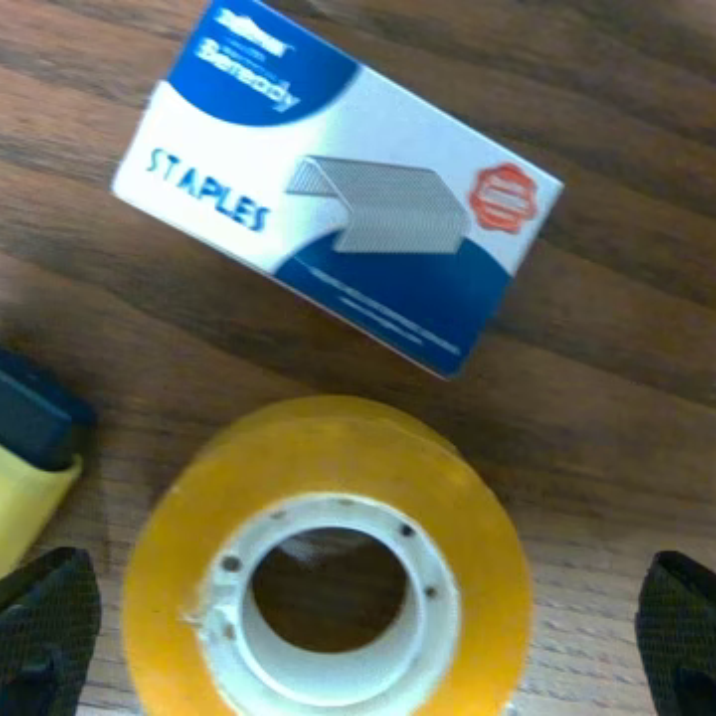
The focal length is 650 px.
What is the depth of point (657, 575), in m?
0.091
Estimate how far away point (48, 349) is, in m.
0.098
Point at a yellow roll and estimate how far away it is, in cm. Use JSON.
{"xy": [329, 460], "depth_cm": 8.3}
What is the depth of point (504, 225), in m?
0.084
